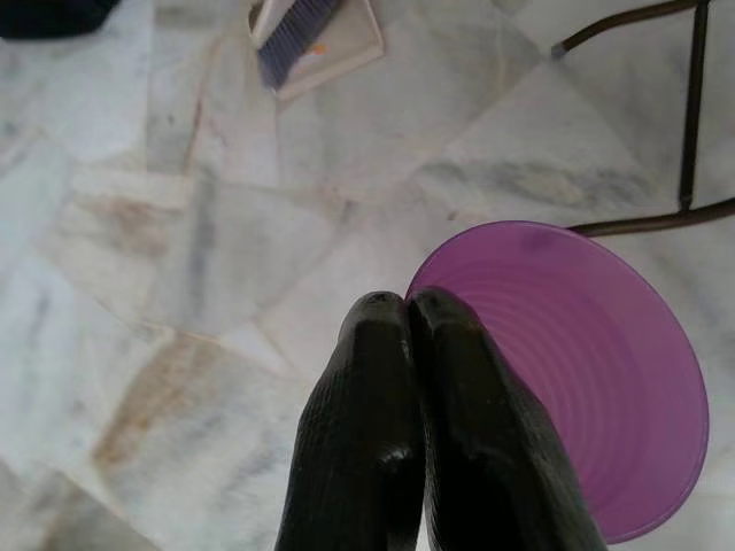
the purple plastic cup at (586, 378) distance from viewpoint: 15 cm
closer to viewer pixel (432, 90) vs pixel (507, 371): Pixel (507, 371)
extra camera distance pixel (217, 132) compared to pixel (649, 199): 22 cm
